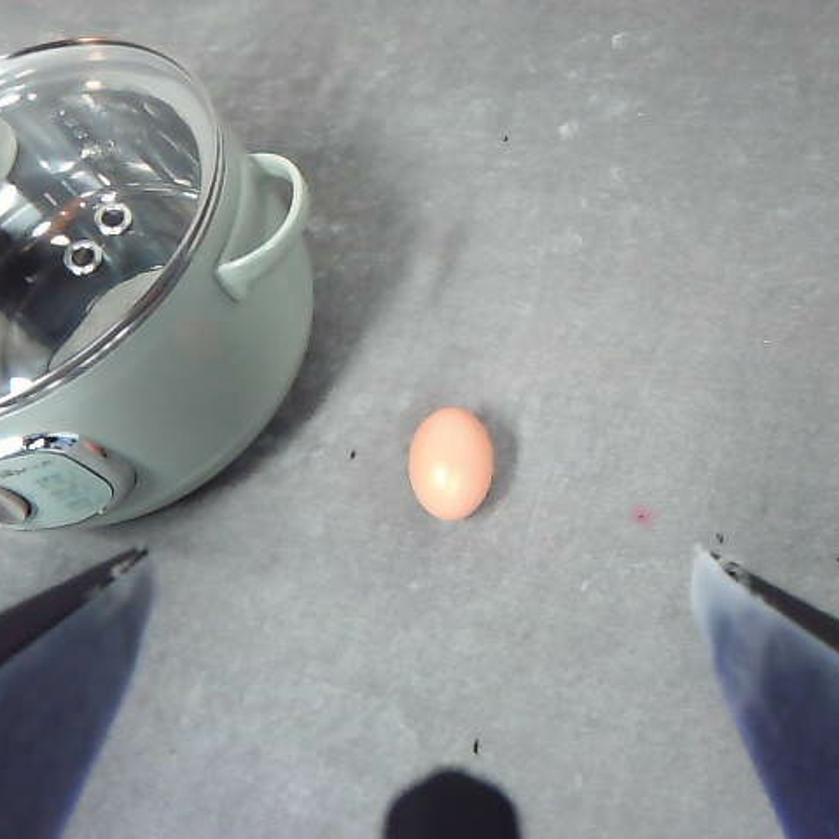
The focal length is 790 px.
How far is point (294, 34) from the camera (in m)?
0.61
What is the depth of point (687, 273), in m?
0.44
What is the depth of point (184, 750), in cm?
38.0
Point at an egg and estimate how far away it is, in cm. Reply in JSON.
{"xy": [451, 464], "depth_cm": 37.9}
